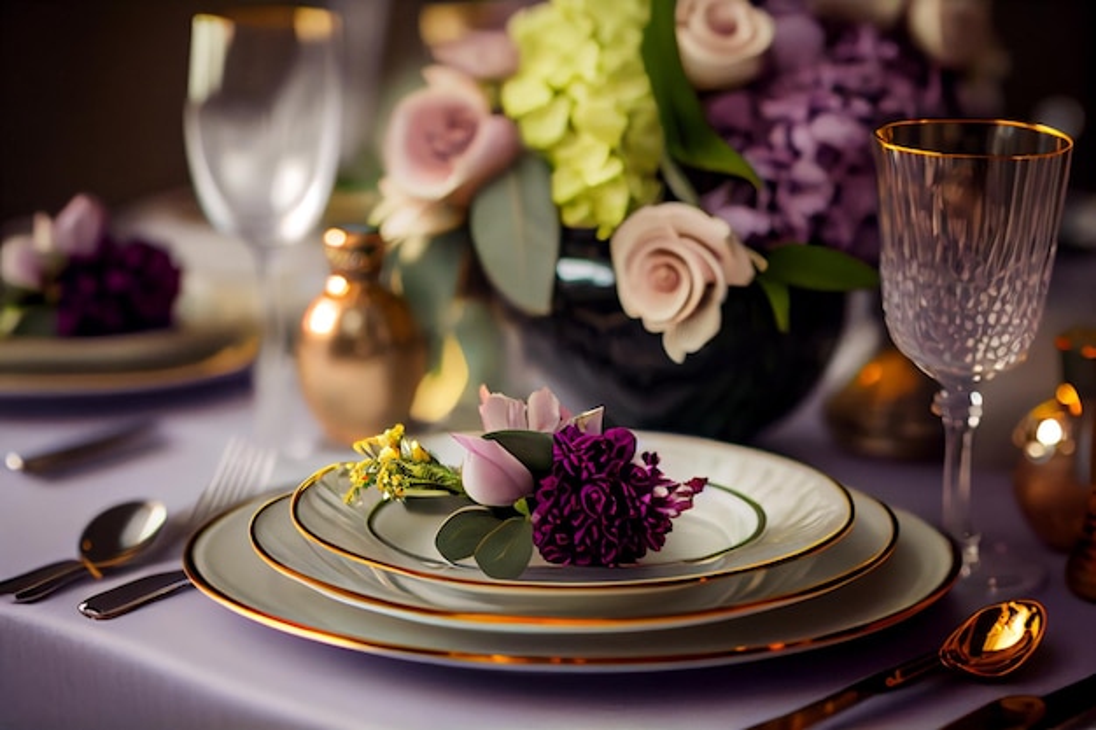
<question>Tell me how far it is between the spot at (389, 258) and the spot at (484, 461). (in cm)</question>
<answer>roughly 31.9 centimetres</answer>
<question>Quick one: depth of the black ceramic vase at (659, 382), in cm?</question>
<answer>roughly 113.3 centimetres</answer>
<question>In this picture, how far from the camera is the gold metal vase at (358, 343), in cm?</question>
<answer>roughly 116.9 centimetres</answer>
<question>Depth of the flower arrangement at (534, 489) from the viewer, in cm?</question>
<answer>roughly 91.9 centimetres</answer>
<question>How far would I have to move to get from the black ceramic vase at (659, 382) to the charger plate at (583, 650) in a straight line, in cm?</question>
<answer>roughly 29.5 centimetres</answer>
